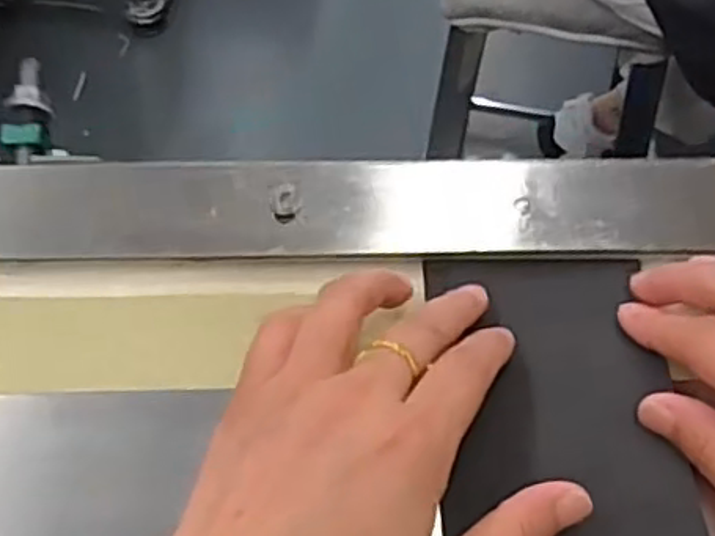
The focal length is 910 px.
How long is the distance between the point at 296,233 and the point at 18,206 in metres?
0.11

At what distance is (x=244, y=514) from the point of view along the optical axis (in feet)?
0.81

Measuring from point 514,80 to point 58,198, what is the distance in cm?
156.9

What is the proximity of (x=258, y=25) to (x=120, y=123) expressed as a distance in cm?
50.3

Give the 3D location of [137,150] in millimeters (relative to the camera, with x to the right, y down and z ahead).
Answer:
(-427, -228, 1795)

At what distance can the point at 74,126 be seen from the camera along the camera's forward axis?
1.71 meters

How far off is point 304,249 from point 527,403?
104 mm

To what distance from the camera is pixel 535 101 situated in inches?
71.63

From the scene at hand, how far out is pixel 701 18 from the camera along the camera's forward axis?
3.348 ft

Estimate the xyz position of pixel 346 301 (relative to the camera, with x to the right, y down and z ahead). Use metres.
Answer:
(-0.003, 0.011, 0.290)

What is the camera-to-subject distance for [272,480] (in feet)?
0.83

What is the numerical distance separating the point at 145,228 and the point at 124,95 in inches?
60.85

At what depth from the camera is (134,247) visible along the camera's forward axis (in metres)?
0.35

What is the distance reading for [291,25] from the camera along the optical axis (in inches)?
86.80

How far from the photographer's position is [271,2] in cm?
217.1

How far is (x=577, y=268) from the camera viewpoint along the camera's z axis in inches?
13.97

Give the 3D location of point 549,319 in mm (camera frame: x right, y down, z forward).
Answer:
(71, 19, 334)

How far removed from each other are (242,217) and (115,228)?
49 mm
